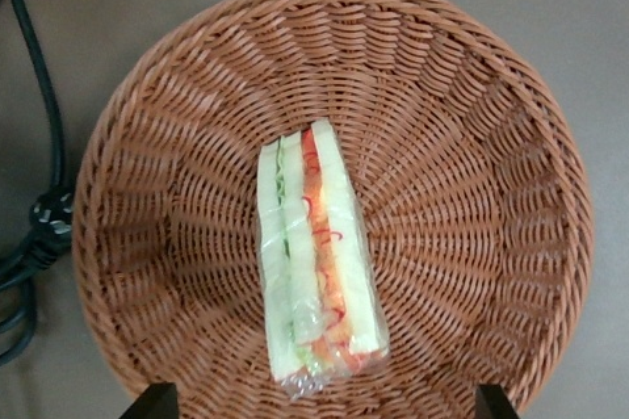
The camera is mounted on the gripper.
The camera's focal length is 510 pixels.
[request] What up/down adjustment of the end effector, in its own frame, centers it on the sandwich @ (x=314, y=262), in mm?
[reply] 23 mm up
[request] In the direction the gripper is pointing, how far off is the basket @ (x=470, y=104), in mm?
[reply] 164 mm
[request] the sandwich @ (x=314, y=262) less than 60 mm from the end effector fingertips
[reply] No
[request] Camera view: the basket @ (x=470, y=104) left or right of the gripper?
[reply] Right
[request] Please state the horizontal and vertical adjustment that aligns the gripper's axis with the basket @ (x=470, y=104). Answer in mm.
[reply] 75 mm right; 102 mm up
